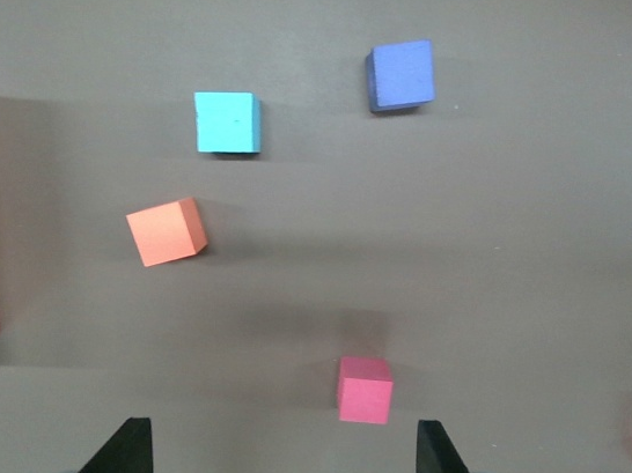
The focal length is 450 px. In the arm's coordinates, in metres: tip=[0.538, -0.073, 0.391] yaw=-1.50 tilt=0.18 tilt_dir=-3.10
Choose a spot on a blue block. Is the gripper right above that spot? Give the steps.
Blue block: pixel (399, 69)
Going straight down, the gripper lands at: (308, 224)
Error right in the picture ≈ 0.096 m
Error up in the picture ≈ 0.167 m
Picture right, in the arm's axes = (cos(yaw), sin(yaw)) = (cos(-1.50), sin(-1.50)) = (0.071, -0.997)
Picture up, in the arm's axes = (-sin(yaw), cos(yaw)) = (0.997, 0.071)
Move = error right × picture right + error up × picture up = 0.096 × (0.071, -0.997) + 0.167 × (0.997, 0.071) = (0.173, -0.084) m
Goal = tip + move = (0.538, -0.073) + (0.173, -0.084) = (0.711, -0.157) m
Distance to move = √(0.173² + (-0.084)²) = 0.192 m
Lined up (within 0.02 m)? 0.192 ≥ 0.02, so no
